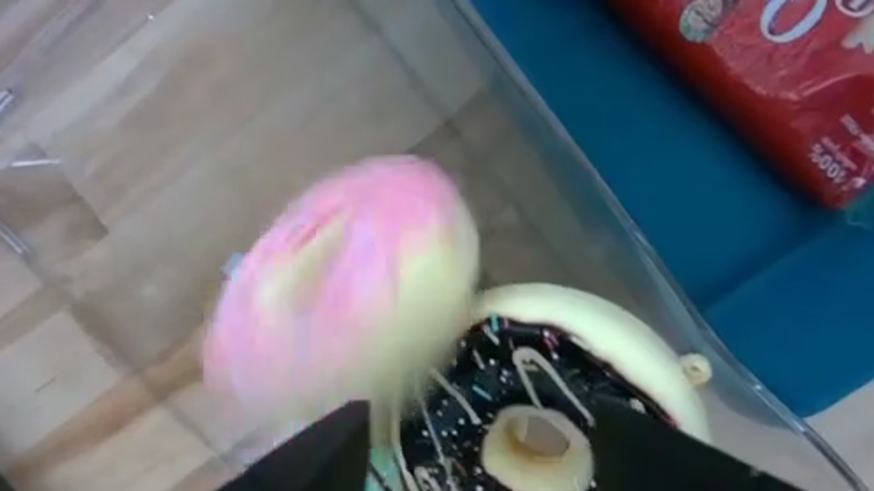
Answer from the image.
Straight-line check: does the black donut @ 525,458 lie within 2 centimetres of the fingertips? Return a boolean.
false
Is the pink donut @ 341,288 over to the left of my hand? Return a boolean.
true
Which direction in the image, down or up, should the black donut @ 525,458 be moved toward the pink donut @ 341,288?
up
